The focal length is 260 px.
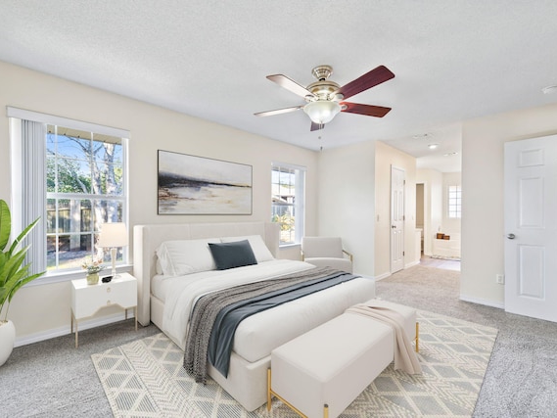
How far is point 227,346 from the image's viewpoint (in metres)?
1.82

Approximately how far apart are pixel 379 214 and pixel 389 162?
115 centimetres

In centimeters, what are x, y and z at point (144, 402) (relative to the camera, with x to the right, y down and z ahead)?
(-92, 133, 179)

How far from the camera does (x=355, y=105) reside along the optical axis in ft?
7.79

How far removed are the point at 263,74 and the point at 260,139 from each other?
2147mm

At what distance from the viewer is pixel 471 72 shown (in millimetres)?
2510

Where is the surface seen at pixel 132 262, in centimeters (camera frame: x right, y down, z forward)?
(-181, 67, 324)

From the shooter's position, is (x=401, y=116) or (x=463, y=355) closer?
(x=463, y=355)

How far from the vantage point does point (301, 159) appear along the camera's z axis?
553cm

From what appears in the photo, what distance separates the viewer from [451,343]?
261 centimetres

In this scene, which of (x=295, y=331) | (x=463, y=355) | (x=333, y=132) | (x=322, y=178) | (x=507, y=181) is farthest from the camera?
(x=322, y=178)

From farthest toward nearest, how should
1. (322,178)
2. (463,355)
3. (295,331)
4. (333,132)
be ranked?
(322,178), (333,132), (463,355), (295,331)

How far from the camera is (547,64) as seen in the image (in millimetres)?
2353

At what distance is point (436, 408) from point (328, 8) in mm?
2755

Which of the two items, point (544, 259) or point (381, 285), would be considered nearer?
point (544, 259)

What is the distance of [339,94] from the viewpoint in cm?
225

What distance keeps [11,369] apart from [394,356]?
123 inches

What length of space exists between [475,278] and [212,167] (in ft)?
13.8

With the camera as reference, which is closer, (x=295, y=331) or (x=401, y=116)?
(x=295, y=331)

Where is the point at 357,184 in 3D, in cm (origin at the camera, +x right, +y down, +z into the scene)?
(156, -48, 514)

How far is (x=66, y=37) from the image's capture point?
6.74ft

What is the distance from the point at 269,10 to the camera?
5.73 feet

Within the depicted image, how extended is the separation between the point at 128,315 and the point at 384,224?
4542 mm
